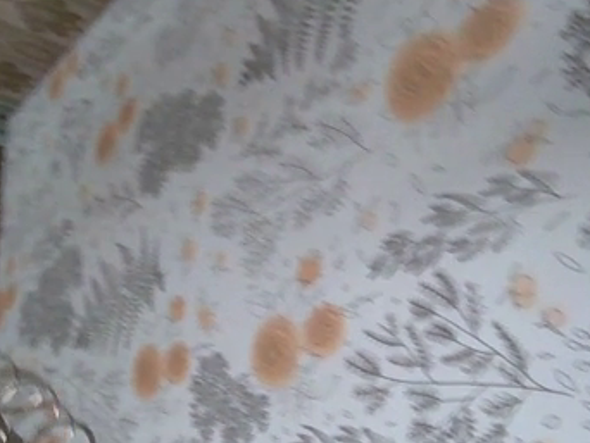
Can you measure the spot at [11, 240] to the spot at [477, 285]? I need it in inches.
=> approximately 25.0 inches
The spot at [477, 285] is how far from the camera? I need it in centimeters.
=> approximately 30.1 centimeters
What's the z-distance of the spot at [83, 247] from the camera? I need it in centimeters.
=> approximately 62.8 centimeters
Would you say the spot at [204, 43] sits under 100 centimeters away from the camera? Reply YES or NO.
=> YES
